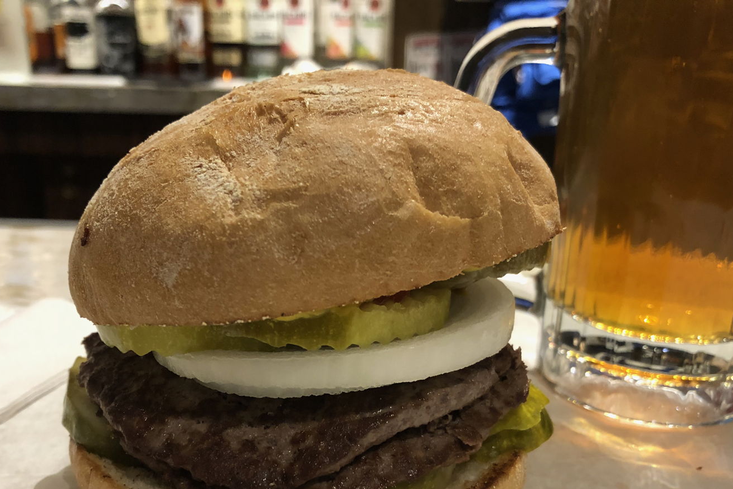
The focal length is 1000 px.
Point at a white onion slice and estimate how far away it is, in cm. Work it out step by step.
Position in the image: (368, 362)
Endpoints: (162, 365), (510, 328)
Apparent size = √((510 - 162)² + (365 - 328)²) = 350 px
Actual size ≈ 7.9 cm
Distance from the camera = focal length · actual size / apparent size = 1000 · 7.9 / 350 = 22.6 cm
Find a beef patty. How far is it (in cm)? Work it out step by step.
Position in the image: (297, 431)
Endpoints: (119, 431), (525, 395)
Apparent size = √((525 - 119)² + (431 - 395)²) = 408 px
Actual size ≈ 9.3 cm
Distance from the camera = focal length · actual size / apparent size = 1000 · 9.3 / 408 = 22.8 cm
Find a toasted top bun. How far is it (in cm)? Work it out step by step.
Position in the image: (308, 202)
Endpoints: (73, 248), (540, 159)
Apparent size = √((540 - 73)² + (248 - 159)²) = 475 px
Actual size ≈ 10.2 cm
Distance from the camera = focal length · actual size / apparent size = 1000 · 10.2 / 475 = 21.5 cm
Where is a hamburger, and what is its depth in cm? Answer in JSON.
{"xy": [310, 338], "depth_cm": 21.6}
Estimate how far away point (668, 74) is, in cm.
27.2
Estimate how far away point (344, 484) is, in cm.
22.1
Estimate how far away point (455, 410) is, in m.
0.24
